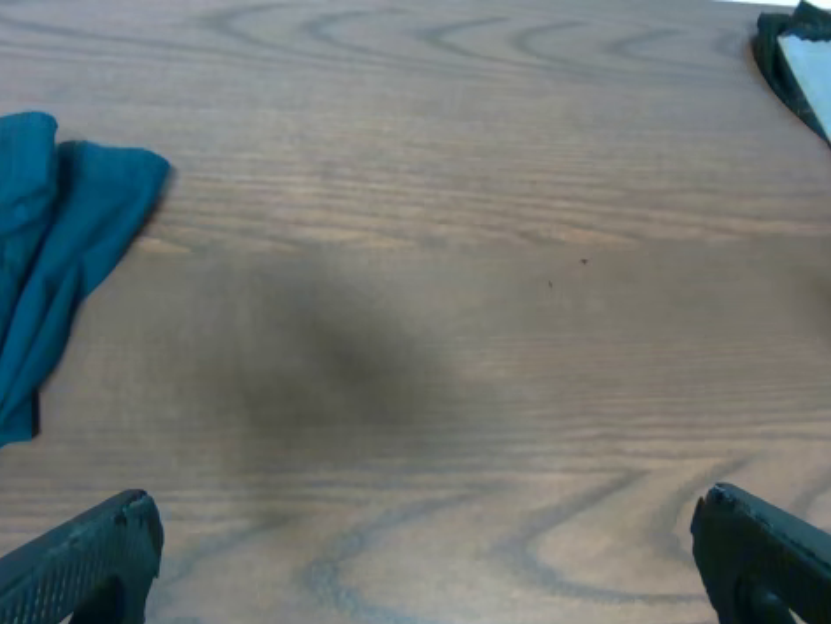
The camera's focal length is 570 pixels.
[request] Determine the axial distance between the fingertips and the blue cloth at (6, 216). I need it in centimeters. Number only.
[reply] 23.8
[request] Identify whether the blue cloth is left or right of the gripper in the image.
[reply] left
